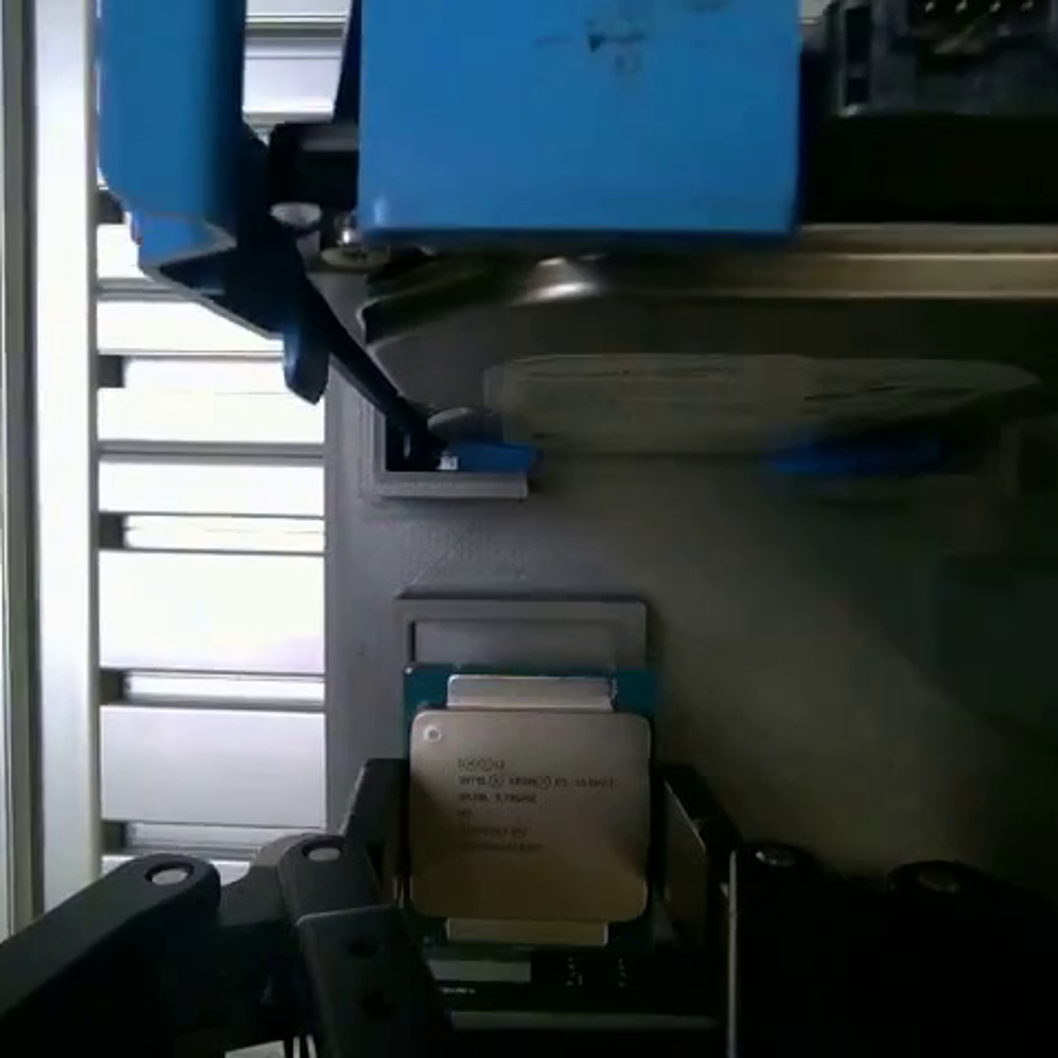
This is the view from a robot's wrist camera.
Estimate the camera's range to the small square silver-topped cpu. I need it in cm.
13.9
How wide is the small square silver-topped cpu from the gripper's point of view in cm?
3.8
